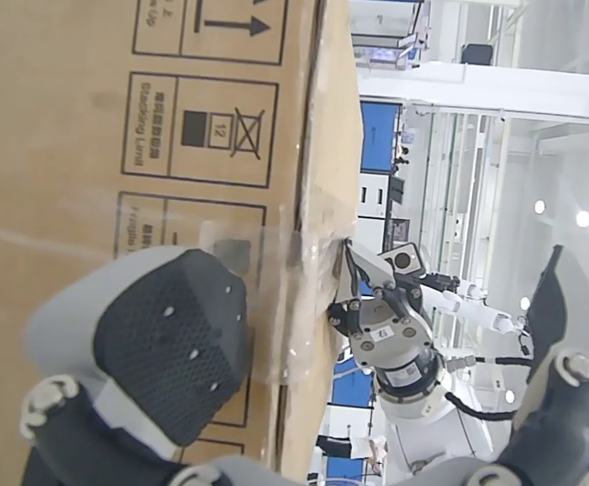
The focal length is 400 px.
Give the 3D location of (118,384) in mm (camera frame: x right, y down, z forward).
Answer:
(-32, 26, 79)

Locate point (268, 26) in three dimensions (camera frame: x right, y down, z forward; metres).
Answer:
(-0.007, -0.061, 0.111)

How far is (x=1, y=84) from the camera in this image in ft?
0.429

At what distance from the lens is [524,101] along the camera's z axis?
229.49 inches

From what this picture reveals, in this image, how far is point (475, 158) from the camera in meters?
7.286

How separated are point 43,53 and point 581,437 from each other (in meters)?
0.168

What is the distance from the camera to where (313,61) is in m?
0.111

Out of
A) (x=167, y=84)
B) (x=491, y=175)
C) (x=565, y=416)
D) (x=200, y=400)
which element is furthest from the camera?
(x=491, y=175)

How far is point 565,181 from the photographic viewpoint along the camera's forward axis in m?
6.616

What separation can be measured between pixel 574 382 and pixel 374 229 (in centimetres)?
302.6

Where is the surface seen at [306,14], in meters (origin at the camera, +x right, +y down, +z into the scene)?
(0.003, -0.063, 0.108)

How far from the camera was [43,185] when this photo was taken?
13.1cm

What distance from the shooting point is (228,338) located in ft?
0.343

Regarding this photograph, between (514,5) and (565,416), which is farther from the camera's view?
(514,5)

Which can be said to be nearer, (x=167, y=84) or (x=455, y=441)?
(x=167, y=84)

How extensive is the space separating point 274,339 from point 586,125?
8246mm

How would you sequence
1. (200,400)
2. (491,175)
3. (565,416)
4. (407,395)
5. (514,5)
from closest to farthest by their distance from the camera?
(565,416) < (200,400) < (407,395) < (514,5) < (491,175)

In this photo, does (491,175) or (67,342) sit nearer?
(67,342)

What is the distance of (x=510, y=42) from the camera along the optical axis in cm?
620.1

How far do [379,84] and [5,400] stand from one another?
695.6cm

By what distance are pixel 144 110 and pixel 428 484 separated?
0.117 meters

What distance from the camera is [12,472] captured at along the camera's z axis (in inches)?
5.69

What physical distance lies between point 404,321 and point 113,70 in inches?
11.04
